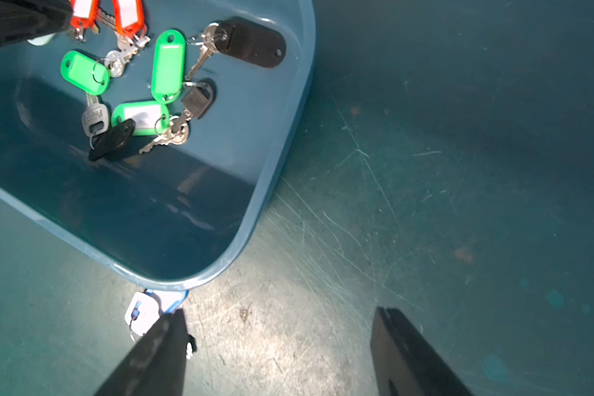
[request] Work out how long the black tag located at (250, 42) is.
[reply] 49 mm
